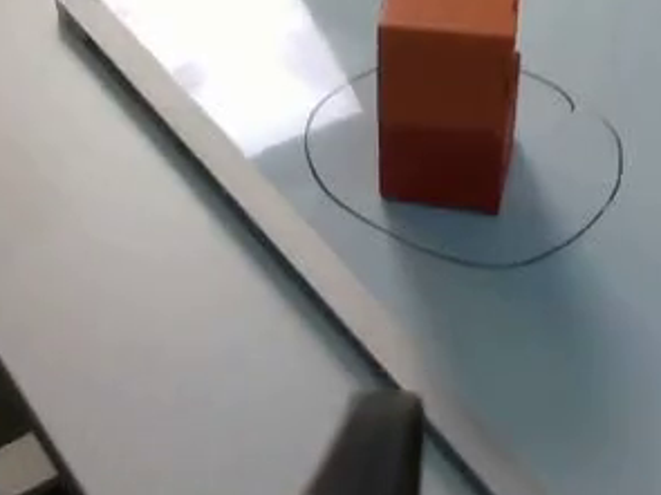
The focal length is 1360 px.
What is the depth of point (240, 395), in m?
0.493
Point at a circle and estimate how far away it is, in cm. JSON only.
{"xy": [565, 173], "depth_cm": 57.5}
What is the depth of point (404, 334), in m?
0.510
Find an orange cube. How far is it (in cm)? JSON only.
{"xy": [451, 1], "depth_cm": 49.5}
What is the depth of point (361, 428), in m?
0.107
